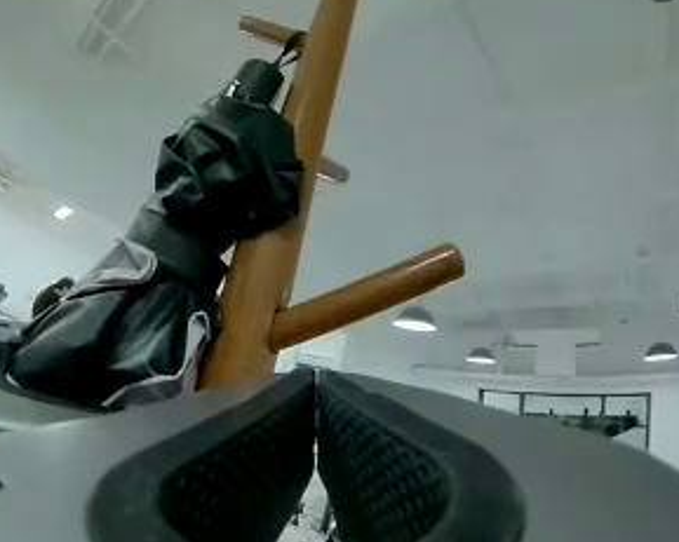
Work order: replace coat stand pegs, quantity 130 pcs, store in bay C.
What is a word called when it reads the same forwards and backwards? A word that reads the same in both directions is called a palindrome.
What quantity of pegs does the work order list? 130 pcs
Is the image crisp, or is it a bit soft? It's a bit soft, with little fine detail in the background.
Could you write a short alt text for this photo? A folded dark umbrella hangs from a wooden stand with pegs, seen from below above a gripper's dark fingertips.
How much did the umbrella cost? The photo can't tell me what the umbrella cost.
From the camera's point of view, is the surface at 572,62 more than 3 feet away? Yep
